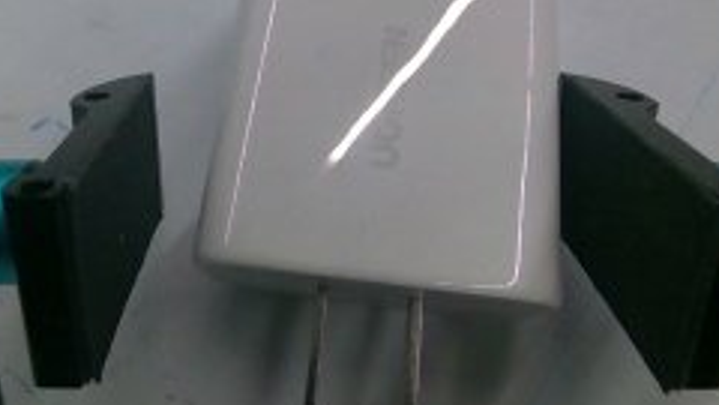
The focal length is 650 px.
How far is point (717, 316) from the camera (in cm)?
6.6
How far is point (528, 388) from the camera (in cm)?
9.6
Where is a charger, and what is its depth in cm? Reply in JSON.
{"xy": [381, 187], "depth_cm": 8.6}
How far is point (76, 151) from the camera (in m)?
0.075
